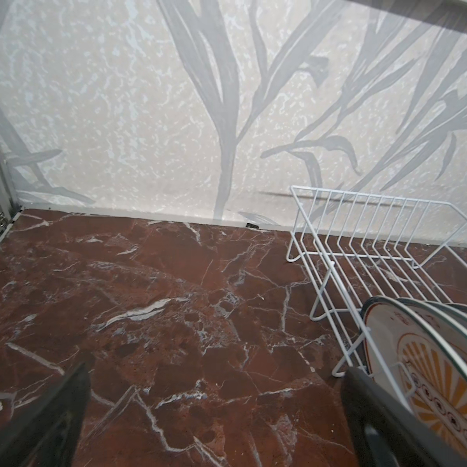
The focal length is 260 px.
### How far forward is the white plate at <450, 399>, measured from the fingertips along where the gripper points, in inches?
approx. 2.5 inches

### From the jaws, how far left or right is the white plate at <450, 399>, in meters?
right by 0.181 meters

